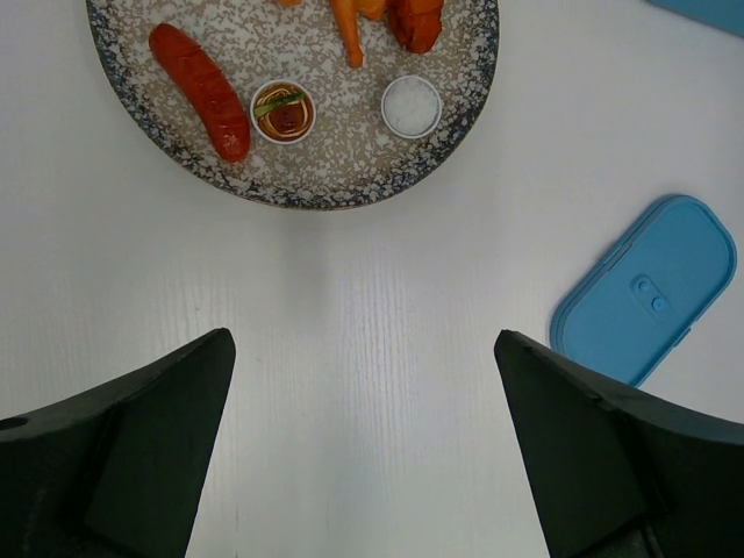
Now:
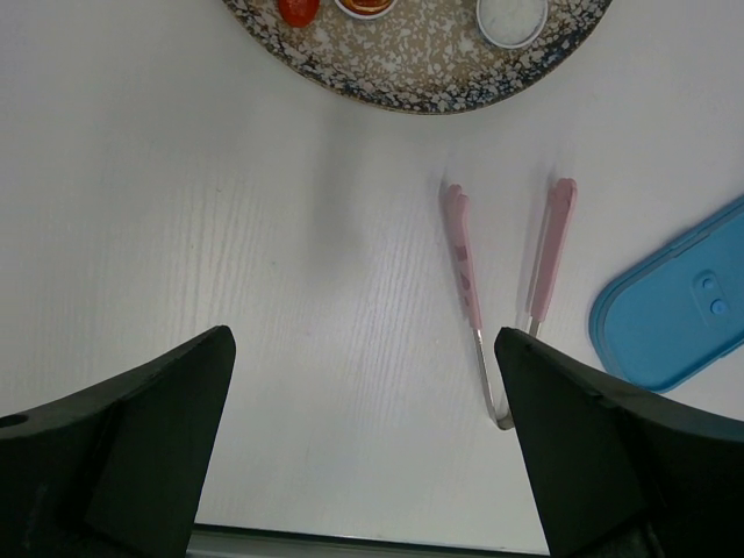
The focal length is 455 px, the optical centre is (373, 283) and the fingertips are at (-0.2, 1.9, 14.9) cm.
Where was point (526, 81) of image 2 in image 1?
[439, 159]
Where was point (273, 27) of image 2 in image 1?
[216, 165]
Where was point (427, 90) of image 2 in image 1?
[357, 184]
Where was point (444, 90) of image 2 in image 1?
[372, 181]
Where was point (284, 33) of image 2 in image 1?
[226, 168]
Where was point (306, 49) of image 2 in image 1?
[247, 176]
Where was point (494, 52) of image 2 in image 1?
[407, 140]
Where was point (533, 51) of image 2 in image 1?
[439, 132]
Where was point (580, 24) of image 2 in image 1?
[472, 103]
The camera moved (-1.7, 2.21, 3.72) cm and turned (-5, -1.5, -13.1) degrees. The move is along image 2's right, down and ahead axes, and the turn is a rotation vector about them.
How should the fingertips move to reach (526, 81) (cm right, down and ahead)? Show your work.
Match in image 1: (439, 159)
Lens distortion: small
With the camera's turn undone = (439, 159) rotated by (5, 1.5, 13.1) degrees = (485, 135)
Parallax in y = 135 - 81 = 54 px
Pixels from centre = 135 - 283 = -148 px
Depth = (focal length · move down - pixels from centre · move ahead) / parallax = (455 · 2.21 - (-148) · 3.72) / 54 = (1005.55 - (-550.56)) / 54 = 1556.11 / 54 = 28.8 cm
Right of the camera = (x - centre x) · depth / focal length = (526 - 373) · 28.8 / 455 = 9.7 cm
Down from the camera = (y - centre y) · depth / focal length = (81 - 283) · 28.8 / 455 = -12.8 cm
From the fingertips = (right, down, depth) - fingertips = (9.7, -12.8, 28.8) - (-0.2, 1.9, 14.9) = (9.9, -14.7, 13.9) cm
Between the fingers? no
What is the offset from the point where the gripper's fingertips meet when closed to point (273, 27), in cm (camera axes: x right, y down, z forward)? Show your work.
Match in image 1: (216, 165)
Lens distortion: small
With the camera's turn undone = (216, 165) rotated by (5, 1.5, 13.1) degrees = (261, 91)
Parallax in y = 91 - 27 = 64 px
Pixels from centre = 91 - 283 = -192 px
Depth = (focal length · move down - pixels from centre · move ahead) / parallax = (455 · 2.21 - (-192) · 3.72) / 64 = (1005.55 - (-714.24)) / 64 = 1719.79 / 64 = 26.9 cm
Right of the camera ≈ -6.0 cm
Down from the camera ≈ -15.3 cm
From the fingertips = (right, down, depth) - fingertips = (-6.0, -15.3, 26.9) - (-0.2, 1.9, 14.9) = (-5.8, -17.2, 12.0) cm
Between the fingers? no
